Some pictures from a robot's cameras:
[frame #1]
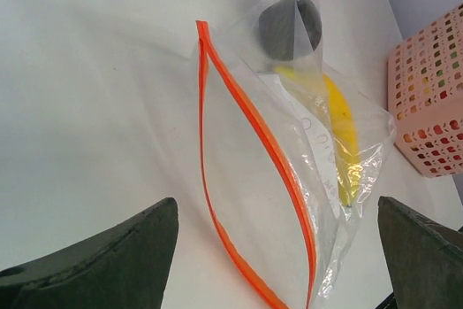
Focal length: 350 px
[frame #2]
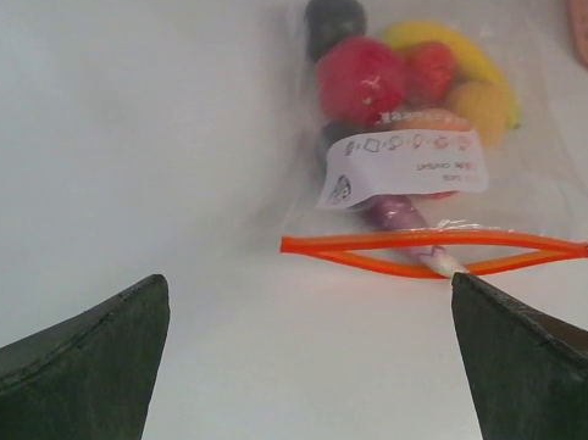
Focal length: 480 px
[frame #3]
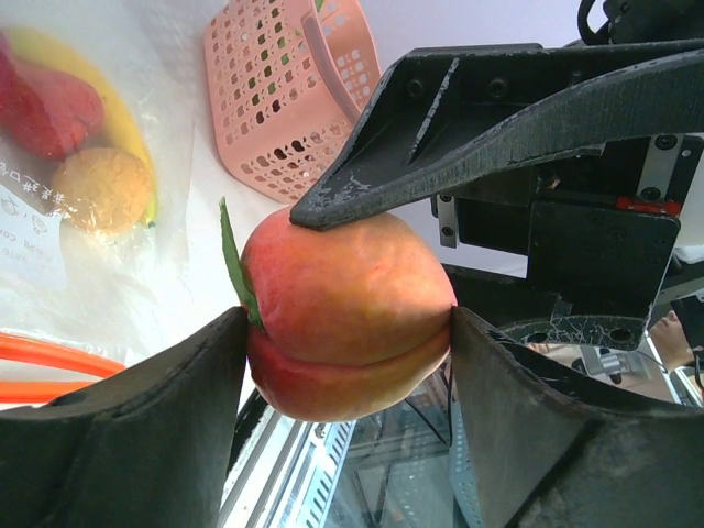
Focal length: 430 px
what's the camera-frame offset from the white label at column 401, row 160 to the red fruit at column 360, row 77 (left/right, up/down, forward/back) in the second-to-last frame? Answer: 26 mm left, then 71 mm up, then 38 mm forward
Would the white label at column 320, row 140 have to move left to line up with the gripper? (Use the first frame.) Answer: yes
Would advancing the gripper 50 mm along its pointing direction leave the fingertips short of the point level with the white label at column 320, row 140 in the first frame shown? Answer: yes
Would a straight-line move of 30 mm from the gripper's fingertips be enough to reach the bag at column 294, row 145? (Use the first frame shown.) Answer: no
